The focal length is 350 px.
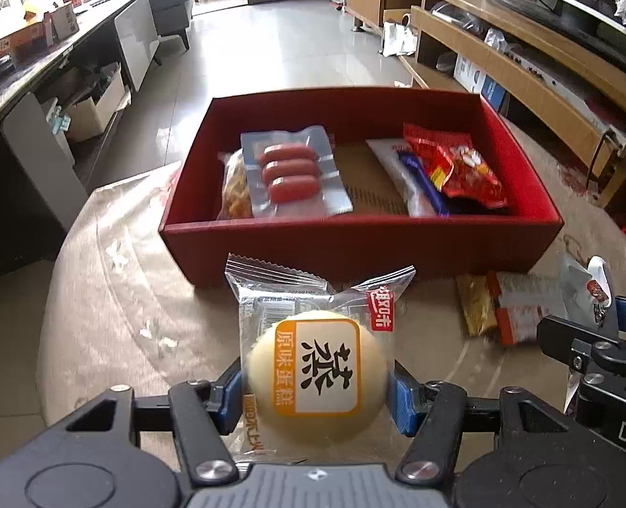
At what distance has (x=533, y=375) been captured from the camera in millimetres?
205

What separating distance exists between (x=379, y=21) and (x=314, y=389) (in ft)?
4.51

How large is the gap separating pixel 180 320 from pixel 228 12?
2.35m

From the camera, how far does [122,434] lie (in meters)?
0.06

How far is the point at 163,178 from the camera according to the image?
0.34m

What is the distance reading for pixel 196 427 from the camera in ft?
0.24

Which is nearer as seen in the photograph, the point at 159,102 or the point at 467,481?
the point at 467,481

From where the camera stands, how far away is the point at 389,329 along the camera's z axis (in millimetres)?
122

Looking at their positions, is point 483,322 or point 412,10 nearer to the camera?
point 483,322

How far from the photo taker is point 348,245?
0.22 meters

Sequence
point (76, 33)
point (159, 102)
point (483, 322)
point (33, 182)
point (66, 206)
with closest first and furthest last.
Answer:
point (483, 322)
point (33, 182)
point (66, 206)
point (76, 33)
point (159, 102)

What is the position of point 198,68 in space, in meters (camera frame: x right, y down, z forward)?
(-0.453, -0.745, 1.208)

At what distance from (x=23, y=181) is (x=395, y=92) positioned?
19.07 inches

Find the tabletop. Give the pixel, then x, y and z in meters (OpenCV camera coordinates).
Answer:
(123, 296), at (-0.155, 0.032, 0.256)

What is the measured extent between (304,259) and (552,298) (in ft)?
0.63

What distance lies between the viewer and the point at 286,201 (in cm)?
23.8

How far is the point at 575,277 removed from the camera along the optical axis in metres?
0.13

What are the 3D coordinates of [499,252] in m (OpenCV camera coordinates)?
(0.132, -0.003, 0.225)
